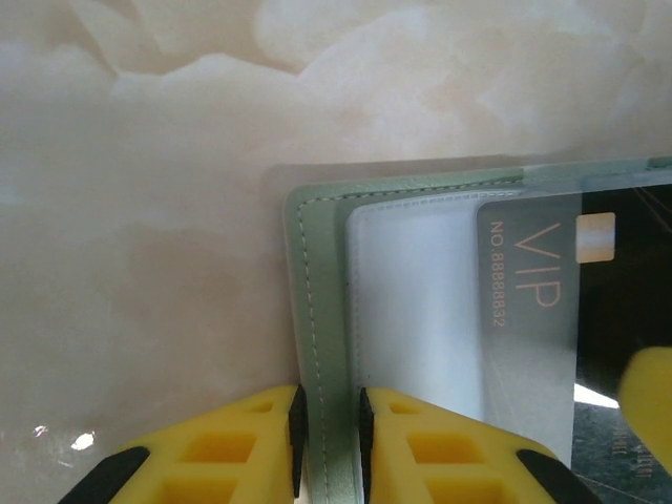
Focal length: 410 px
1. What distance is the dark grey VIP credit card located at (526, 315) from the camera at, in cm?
9.8 centimeters
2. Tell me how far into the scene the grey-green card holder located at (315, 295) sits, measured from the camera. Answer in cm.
9.0 centimeters
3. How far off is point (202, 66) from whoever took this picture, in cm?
7.9 centimeters
